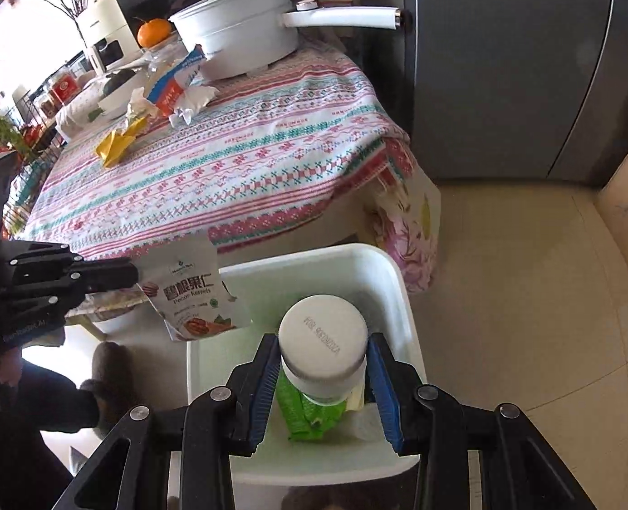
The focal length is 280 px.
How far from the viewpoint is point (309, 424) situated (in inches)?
12.62

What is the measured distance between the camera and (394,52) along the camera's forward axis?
43.1 centimetres

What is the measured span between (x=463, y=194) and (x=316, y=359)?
0.624 m

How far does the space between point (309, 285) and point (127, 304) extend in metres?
0.270

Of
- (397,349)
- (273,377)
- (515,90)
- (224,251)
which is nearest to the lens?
(273,377)

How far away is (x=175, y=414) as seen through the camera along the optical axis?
0.070m

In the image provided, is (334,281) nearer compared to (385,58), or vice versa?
(334,281)

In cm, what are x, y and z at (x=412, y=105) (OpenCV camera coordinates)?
(17.0, -26.7, 42.4)

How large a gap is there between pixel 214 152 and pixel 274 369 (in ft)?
1.004

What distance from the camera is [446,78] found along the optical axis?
1.163ft

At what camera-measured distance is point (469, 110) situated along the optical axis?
40.2 cm

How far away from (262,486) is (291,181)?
51.6cm

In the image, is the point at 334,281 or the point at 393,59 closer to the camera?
the point at 334,281

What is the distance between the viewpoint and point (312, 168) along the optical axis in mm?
266

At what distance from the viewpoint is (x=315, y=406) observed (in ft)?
1.026

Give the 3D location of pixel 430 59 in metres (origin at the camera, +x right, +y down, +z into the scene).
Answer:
(0.177, -0.310, 0.330)

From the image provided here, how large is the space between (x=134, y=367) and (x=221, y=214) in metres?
0.520

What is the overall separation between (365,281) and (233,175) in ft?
0.619

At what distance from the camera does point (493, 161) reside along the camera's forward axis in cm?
50.7

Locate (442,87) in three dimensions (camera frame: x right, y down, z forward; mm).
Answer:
(210, -285, 371)

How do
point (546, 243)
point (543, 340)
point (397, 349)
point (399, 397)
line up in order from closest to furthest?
point (399, 397)
point (397, 349)
point (543, 340)
point (546, 243)

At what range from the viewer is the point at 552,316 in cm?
41.8
